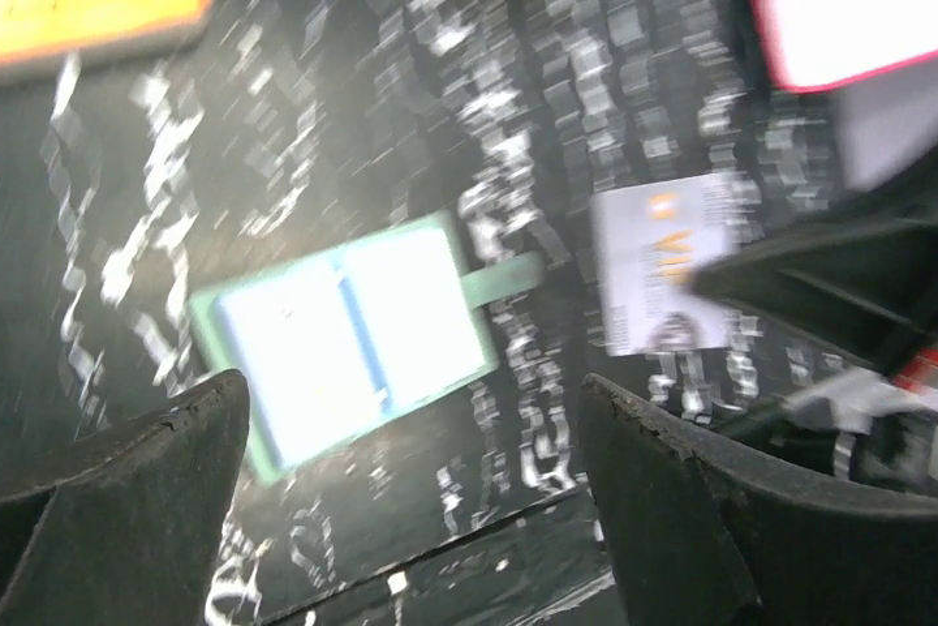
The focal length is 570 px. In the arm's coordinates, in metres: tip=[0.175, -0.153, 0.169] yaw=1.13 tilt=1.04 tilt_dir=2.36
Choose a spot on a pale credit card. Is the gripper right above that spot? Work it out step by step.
Pale credit card: pixel (662, 231)
Spot straight below the gripper: (263, 372)
Error right in the image ≈ 0.141 m
Error up in the image ≈ 0.062 m
Image right, in the arm's axes = (cos(yaw), sin(yaw)) = (cos(1.13), sin(1.13)) = (0.427, 0.904)
Image up, in the arm's axes = (-sin(yaw), cos(yaw)) = (-0.904, 0.427)
Move = error right × image right + error up × image up = 0.141 × (0.427, 0.904) + 0.062 × (-0.904, 0.427) = (0.004, 0.154) m
Goal = tip + move = (0.175, -0.153) + (0.004, 0.154) = (0.179, 0.001) m
Length of the move = √(0.004² + 0.154²) = 0.154 m
Lined up (within 0.02 m)? 0.154 ≥ 0.02, so no
